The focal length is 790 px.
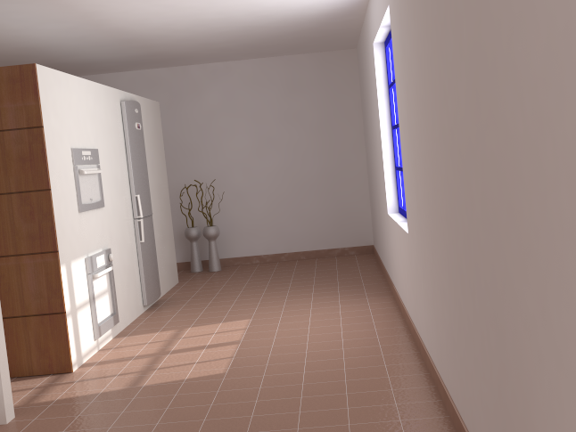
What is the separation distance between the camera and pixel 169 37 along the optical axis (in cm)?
754

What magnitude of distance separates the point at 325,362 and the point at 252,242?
508 cm

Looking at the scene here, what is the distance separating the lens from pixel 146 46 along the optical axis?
7.94 meters

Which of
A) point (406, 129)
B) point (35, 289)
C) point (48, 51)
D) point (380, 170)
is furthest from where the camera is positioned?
point (48, 51)

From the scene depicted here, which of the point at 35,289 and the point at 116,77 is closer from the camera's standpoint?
the point at 35,289

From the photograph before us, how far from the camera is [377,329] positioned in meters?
5.56

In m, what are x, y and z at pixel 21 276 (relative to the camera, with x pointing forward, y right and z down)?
(5.13, -1.71, 0.39)

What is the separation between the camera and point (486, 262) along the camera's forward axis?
2444 millimetres

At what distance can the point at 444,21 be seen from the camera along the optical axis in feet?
9.29

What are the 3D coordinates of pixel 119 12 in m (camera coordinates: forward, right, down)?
(6.17, -1.31, -1.57)

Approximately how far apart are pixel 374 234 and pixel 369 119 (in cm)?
161

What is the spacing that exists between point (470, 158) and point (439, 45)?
643 mm

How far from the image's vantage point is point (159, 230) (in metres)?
8.09

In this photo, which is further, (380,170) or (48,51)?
(48,51)

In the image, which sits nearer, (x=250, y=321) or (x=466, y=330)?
(x=466, y=330)

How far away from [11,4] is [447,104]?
376cm

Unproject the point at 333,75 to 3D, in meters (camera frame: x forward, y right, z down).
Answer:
(9.59, 0.55, -1.71)

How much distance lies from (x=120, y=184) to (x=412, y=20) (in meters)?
3.69

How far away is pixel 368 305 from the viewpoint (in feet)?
21.1

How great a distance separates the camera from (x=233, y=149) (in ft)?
31.9

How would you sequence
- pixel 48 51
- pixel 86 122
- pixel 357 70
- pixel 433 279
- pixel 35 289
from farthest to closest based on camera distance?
pixel 357 70
pixel 48 51
pixel 86 122
pixel 35 289
pixel 433 279

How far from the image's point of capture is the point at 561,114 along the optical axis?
1.53m

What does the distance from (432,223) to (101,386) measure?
7.62 feet
